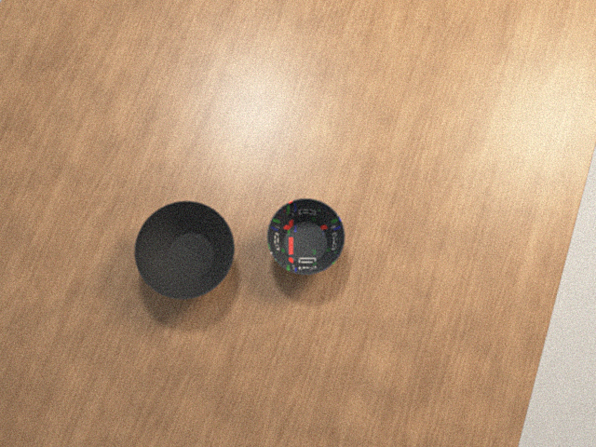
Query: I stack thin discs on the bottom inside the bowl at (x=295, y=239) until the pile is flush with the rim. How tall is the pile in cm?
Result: 5.6 cm.
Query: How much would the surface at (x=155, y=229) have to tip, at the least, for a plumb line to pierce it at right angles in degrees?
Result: 58 deg.
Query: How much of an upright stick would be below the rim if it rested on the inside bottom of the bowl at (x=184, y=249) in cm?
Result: 6.3 cm.
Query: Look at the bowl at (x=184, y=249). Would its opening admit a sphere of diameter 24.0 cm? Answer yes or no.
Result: No.
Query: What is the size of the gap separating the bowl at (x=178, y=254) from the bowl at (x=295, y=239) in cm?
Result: 5.3 cm.
